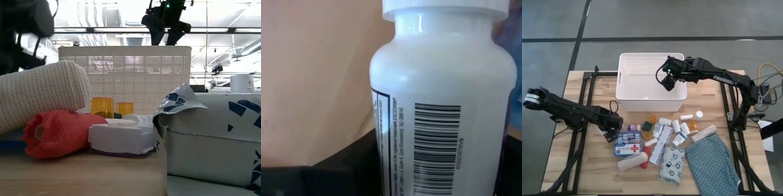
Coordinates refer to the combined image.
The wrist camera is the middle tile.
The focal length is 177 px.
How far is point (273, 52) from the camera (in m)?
0.136
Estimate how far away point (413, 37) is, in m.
0.061
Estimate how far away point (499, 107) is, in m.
0.061
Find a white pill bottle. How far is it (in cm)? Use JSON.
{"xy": [443, 98], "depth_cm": 5.6}
